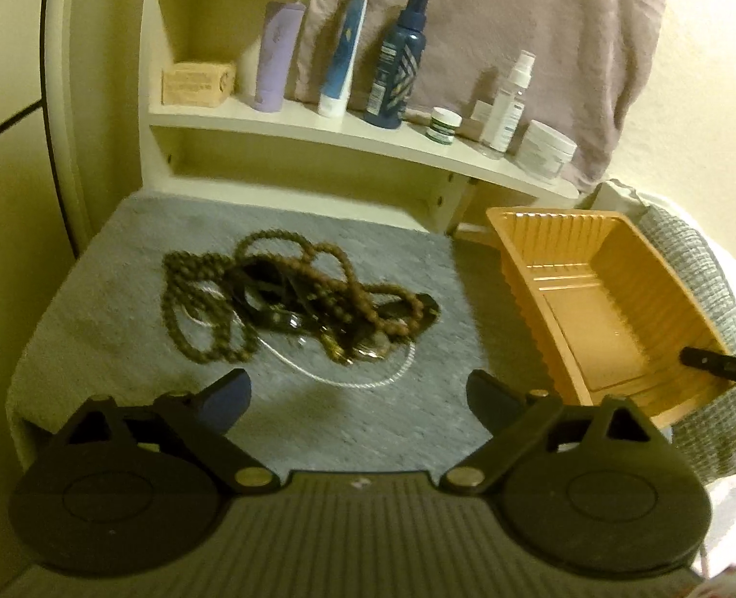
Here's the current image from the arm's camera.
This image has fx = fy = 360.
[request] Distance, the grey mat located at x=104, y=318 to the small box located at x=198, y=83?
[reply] 22 cm.
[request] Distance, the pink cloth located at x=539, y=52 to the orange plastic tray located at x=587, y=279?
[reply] 27 cm.
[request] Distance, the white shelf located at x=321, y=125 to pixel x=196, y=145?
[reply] 18 cm.
